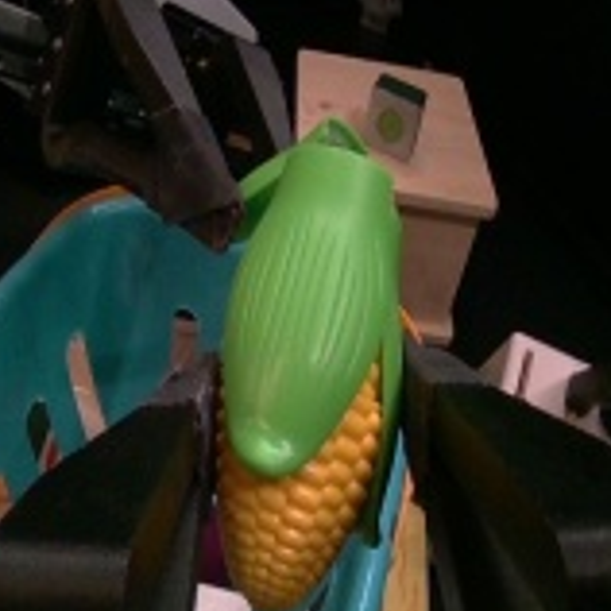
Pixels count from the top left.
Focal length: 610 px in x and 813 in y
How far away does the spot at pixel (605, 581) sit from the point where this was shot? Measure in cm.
I'd estimate 7.4 cm.
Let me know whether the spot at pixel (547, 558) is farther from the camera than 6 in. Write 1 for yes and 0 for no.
0
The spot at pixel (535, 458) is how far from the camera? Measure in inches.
Approximately 3.6 in.
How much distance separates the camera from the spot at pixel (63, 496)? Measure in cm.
Maybe 8.5 cm.
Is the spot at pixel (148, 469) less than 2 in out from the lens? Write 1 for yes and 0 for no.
0
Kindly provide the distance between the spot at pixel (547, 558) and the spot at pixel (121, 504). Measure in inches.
It's about 2.2 in.
